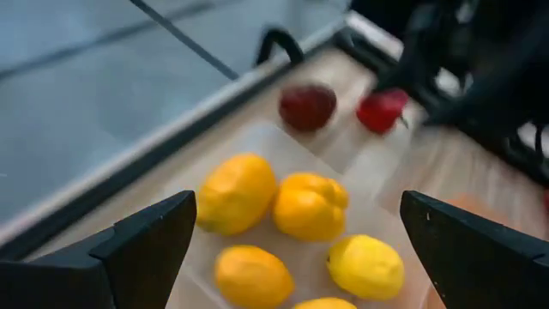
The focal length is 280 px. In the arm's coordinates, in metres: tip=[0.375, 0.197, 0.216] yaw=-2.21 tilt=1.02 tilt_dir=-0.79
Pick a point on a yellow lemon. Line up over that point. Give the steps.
Yellow lemon: at (254, 281)
Spot straight below the gripper: (244, 294)
Error right in the picture ≈ 0.008 m
Error up in the picture ≈ 0.010 m
Picture right, in the arm's axes = (cos(yaw), sin(yaw)) = (cos(-2.21), sin(-2.21)) = (-0.597, -0.803)
Picture up, in the arm's axes = (-sin(yaw), cos(yaw)) = (0.803, -0.597)
Move = error right × picture right + error up × picture up = 0.008 × (-0.597, -0.803) + 0.010 × (0.803, -0.597) = (0.003, -0.012) m
New position = tip + move = (0.375, 0.197) + (0.003, -0.012) = (0.378, 0.185) m
Length of the move = √(0.003² + (-0.012)²) = 0.012 m
Lined up before the move (within 0.02 m)? 0.012 < 0.02, so yes
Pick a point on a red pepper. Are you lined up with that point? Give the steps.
Red pepper: at (380, 108)
Spot straight below the gripper: (244, 294)
Error right in the picture ≈ 0.201 m
Error up in the picture ≈ 0.281 m
Picture right, in the arm's axes = (cos(yaw), sin(yaw)) = (cos(-2.21), sin(-2.21)) = (-0.597, -0.803)
Picture up, in the arm's axes = (-sin(yaw), cos(yaw)) = (0.803, -0.597)
Move = error right × picture right + error up × picture up = 0.201 × (-0.597, -0.803) + 0.281 × (0.803, -0.597) = (0.106, -0.329) m
New position = tip + move = (0.375, 0.197) + (0.106, -0.329) = (0.481, -0.132) m
Length of the move = √(0.106² + (-0.329)²) = 0.346 m
Lined up (within 0.02 m)? 0.346 ≥ 0.02, so no
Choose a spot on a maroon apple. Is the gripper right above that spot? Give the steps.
Maroon apple: at (307, 99)
Spot straight below the gripper: (244, 294)
Error right in the picture ≈ 0.071 m
Error up in the picture ≈ 0.255 m
Picture right, in the arm's axes = (cos(yaw), sin(yaw)) = (cos(-2.21), sin(-2.21)) = (-0.597, -0.803)
Picture up, in the arm's axes = (-sin(yaw), cos(yaw)) = (0.803, -0.597)
Move = error right × picture right + error up × picture up = 0.071 × (-0.597, -0.803) + 0.255 × (0.803, -0.597) = (0.162, -0.209) m
New position = tip + move = (0.375, 0.197) + (0.162, -0.209) = (0.537, -0.012) m
Length of the move = √(0.162² + (-0.209)²) = 0.264 m
Lined up (within 0.02 m)? 0.264 ≥ 0.02, so no
